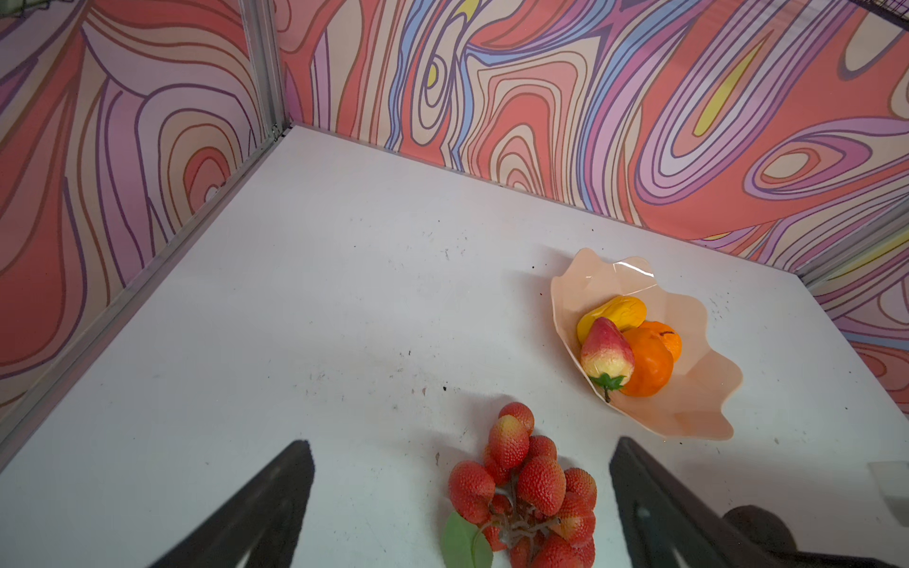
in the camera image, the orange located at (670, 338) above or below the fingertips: Above.
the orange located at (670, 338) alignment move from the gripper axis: 289 mm right and 166 mm down.
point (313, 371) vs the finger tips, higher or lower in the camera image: Higher.
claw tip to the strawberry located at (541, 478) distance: 201 mm.
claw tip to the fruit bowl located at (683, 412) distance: 413 mm.
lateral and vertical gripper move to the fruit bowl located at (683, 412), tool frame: 279 mm right and 219 mm down.
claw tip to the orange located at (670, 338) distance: 435 mm.
